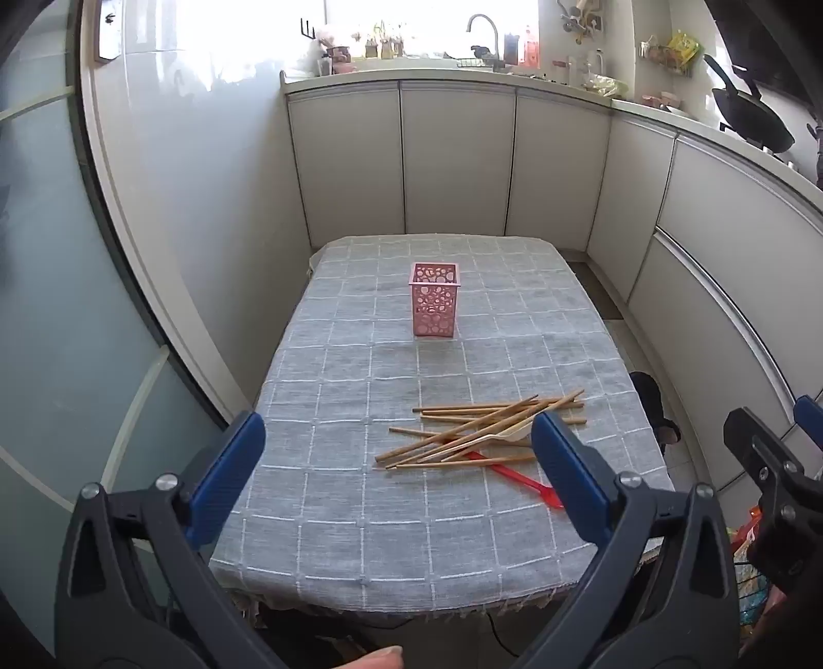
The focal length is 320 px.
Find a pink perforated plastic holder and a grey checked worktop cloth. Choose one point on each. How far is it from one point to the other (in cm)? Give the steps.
Pink perforated plastic holder: pixel (427, 298), depth ≈ 46.5 cm
Grey checked worktop cloth: pixel (324, 528), depth ≈ 28.6 cm
Offset across the image ≈ 28.6 cm
Depth offset = 46.5 - 28.6 = 17.9 cm
Total distance = √(offset across the image² + depth offset²) = √(28.6² + 17.9²) = 33.7 cm
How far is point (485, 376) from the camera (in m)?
0.44
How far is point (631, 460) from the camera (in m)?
0.31
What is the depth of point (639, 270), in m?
0.80
